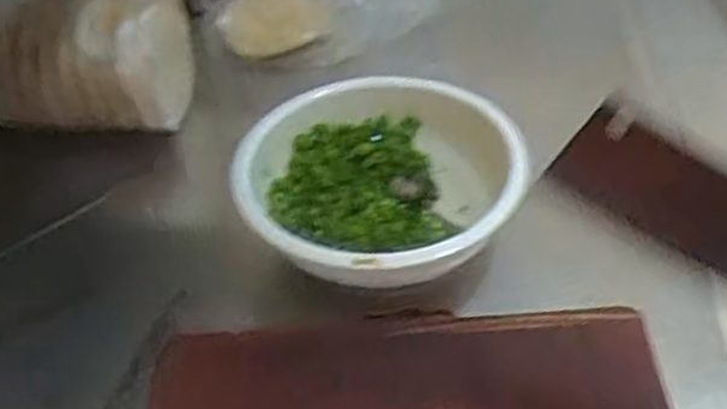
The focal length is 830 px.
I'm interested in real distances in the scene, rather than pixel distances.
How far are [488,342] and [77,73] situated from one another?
17.92 inches

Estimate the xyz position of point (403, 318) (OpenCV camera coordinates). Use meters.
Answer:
(0.032, 0.091, 0.660)

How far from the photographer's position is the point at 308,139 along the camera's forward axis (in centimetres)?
78.2

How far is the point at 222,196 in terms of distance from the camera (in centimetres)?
92.2

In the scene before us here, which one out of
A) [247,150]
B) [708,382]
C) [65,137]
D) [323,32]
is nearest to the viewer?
[708,382]

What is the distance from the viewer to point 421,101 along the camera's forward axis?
2.567ft

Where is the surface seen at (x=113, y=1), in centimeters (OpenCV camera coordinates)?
(-23.5, -19.0, 82.7)

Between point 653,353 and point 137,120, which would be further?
point 137,120

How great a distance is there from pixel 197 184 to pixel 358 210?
23.2 cm

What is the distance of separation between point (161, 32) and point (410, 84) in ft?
0.793

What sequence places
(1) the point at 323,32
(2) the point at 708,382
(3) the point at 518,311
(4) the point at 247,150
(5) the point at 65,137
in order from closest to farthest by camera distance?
1. (2) the point at 708,382
2. (3) the point at 518,311
3. (4) the point at 247,150
4. (5) the point at 65,137
5. (1) the point at 323,32

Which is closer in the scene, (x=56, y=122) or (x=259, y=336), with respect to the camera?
(x=259, y=336)

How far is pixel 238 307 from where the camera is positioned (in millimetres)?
897

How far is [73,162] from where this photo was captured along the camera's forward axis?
83.9cm

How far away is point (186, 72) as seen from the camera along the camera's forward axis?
0.845 meters

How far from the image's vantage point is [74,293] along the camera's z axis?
0.772 metres

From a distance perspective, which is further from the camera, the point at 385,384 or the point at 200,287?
the point at 200,287

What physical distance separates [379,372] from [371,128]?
26.3 centimetres

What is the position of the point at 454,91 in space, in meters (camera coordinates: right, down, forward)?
(0.085, -0.104, 0.781)

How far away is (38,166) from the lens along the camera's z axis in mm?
824

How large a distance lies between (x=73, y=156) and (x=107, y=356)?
0.211 m

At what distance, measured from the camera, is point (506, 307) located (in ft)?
2.233

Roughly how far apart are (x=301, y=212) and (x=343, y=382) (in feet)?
0.588
